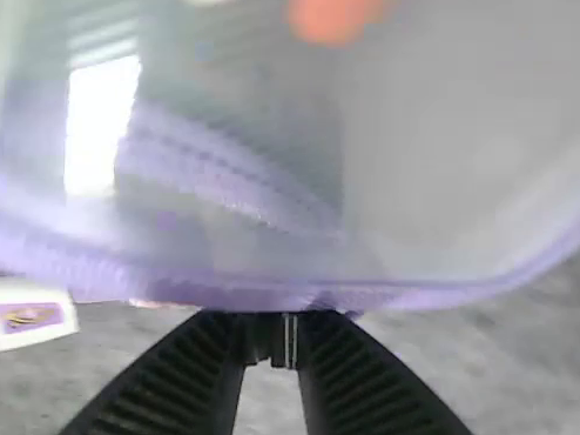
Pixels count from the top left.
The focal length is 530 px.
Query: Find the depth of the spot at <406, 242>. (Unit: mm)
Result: around 131 millimeters
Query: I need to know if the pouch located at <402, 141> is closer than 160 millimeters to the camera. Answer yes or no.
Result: yes
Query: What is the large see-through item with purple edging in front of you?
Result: A clear pouch or bag
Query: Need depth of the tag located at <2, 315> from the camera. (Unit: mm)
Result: around 157 millimeters
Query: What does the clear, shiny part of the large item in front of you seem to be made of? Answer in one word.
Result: Plastic
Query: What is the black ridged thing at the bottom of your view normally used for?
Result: It is a gripper, used for grasping and holding objects.
